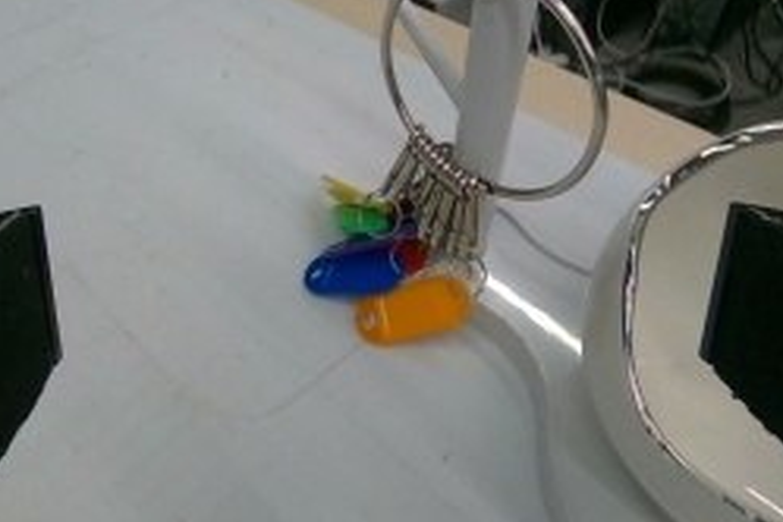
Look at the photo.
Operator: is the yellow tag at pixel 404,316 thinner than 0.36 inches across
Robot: Nope
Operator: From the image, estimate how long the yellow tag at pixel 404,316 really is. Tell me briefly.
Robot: Approximately 1.9 inches.
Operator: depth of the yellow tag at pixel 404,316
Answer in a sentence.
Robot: Its depth is about 10.6 inches.
